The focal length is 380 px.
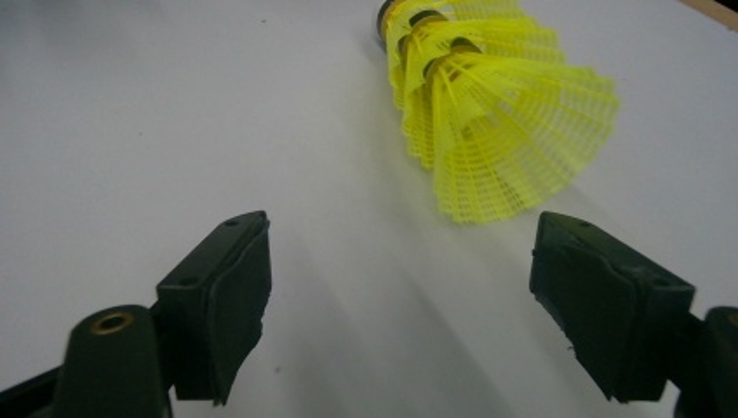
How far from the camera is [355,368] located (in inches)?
4.56

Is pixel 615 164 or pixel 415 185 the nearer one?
pixel 415 185

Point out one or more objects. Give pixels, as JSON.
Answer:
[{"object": "shuttlecocks", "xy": [496, 112]}]

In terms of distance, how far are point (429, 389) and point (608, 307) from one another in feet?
0.206

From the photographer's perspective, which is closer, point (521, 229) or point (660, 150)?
point (521, 229)

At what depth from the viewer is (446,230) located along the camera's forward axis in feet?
0.484

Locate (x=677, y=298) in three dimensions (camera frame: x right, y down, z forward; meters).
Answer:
(0.052, 0.015, 0.063)

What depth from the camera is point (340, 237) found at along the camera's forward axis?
0.462 feet

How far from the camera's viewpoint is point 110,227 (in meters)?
0.133

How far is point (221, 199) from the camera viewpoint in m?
0.145

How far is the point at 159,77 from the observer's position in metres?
0.180

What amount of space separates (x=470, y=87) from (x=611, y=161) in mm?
98

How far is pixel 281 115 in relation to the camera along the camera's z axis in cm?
17.4

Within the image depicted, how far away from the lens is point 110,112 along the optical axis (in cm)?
16.4

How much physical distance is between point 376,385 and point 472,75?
0.342 feet

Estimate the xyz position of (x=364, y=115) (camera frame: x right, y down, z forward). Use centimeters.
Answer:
(-0.2, -4.4, 17.9)

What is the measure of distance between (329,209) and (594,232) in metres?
0.092
